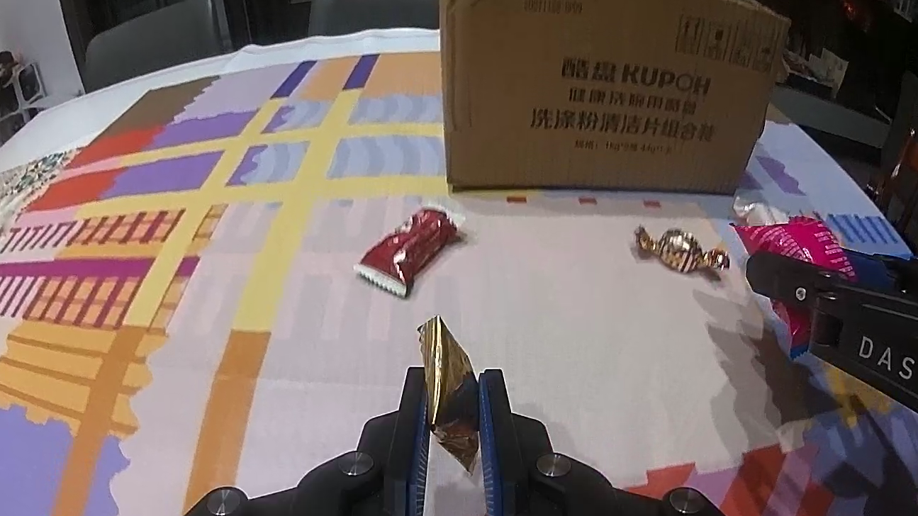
Query: Would the gripper need to open less wide for the red candy at (x=393, y=264) than for the cardboard box at (x=583, y=72)?
Result: Yes
Query: Which fits the blank to make this true, farther from or closer to: 'the gold foil candy at (x=452, y=385) is ___ the camera than the red candy at (x=393, y=264)'?
Result: Closer to
Query: On a crowded shelf, which would be harder to squeeze into a gap, the cardboard box at (x=583, y=72) or the red candy at (x=393, y=264)?
Result: The cardboard box
